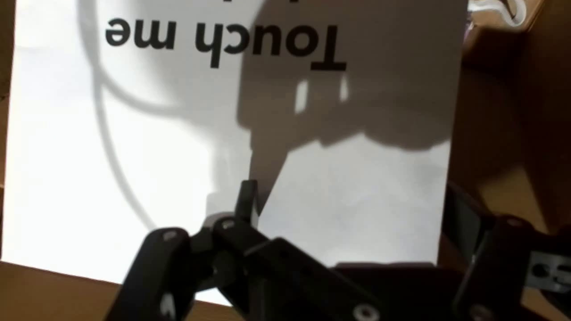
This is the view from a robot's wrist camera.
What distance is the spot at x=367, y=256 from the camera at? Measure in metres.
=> The depth is 0.148 metres.
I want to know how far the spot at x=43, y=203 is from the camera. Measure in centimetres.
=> Looks like 17.9 centimetres.
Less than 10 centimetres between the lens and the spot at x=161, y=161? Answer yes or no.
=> no
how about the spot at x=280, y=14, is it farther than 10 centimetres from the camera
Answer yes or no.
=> yes
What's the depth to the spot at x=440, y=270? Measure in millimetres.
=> About 95 millimetres.
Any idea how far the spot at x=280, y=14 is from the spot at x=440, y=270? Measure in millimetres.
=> I'd say 125 millimetres.
